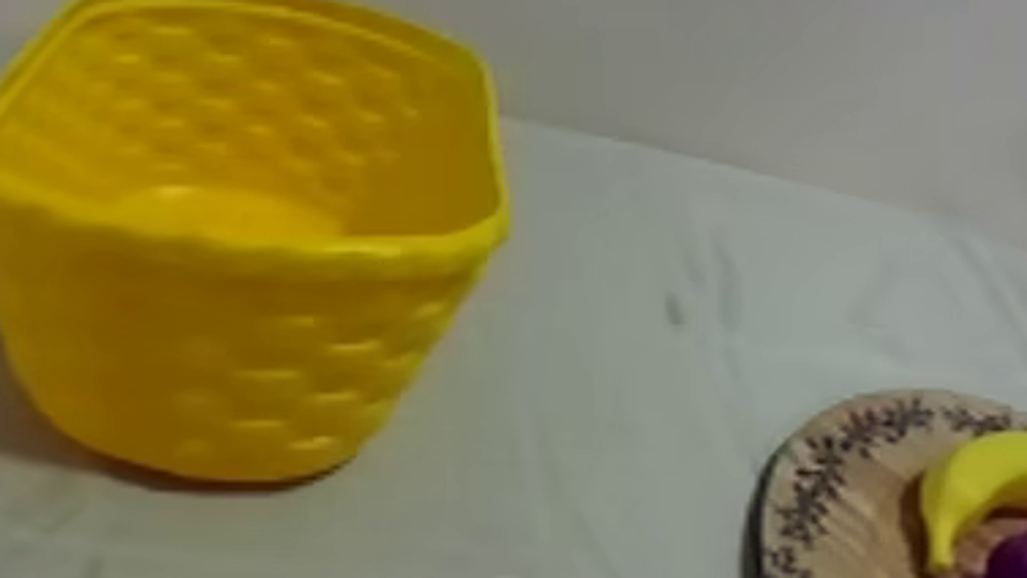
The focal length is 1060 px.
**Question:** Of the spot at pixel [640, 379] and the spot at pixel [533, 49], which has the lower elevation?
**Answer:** the spot at pixel [640, 379]

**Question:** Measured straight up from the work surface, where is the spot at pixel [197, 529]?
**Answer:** around 0.0 in

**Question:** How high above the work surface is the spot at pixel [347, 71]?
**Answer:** around 3.1 in

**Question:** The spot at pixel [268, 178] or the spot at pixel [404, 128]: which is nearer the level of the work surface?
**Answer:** the spot at pixel [268, 178]

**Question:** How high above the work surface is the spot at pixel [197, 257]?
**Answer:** around 4.3 in

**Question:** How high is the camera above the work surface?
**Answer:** around 11.1 in

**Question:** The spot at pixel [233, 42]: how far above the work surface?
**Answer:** around 3.3 in

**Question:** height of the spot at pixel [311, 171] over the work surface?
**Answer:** around 0.9 in

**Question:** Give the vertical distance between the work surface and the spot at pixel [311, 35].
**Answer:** around 3.7 in

